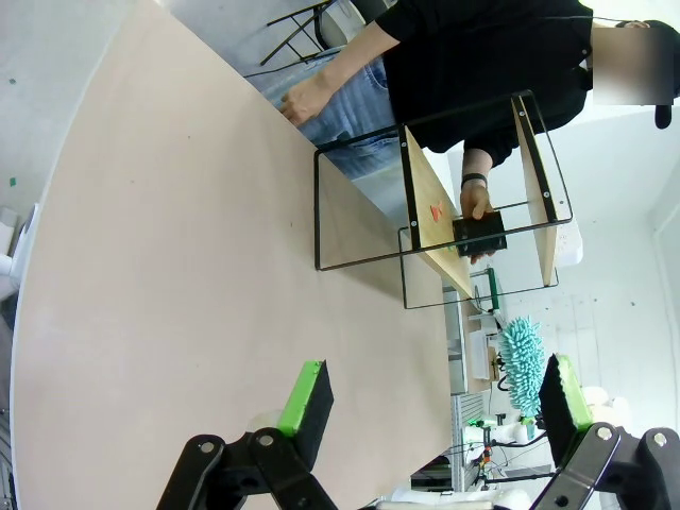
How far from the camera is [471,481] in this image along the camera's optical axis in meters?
1.926

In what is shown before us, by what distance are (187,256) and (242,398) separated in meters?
0.160

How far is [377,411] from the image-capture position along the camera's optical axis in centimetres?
66.9

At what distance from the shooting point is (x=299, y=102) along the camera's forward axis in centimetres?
66.5

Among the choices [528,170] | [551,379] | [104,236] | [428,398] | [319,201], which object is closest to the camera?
[551,379]

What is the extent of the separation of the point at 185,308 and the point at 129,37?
28.8 cm

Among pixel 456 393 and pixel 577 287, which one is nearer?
pixel 456 393

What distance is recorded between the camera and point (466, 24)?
59.4 cm

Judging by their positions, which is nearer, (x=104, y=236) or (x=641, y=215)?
(x=104, y=236)

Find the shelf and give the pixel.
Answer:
[425, 190]

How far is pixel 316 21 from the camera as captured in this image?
2.091 m

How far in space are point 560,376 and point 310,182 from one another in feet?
1.739

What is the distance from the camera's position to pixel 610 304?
2.828m

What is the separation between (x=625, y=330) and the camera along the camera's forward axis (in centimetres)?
268.1

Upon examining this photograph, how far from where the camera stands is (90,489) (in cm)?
20.9

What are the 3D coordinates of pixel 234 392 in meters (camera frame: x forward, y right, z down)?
(0.375, -0.110, 0.138)

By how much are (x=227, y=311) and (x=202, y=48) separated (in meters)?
0.326

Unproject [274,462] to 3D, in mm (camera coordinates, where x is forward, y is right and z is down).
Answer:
(85, -16, 50)
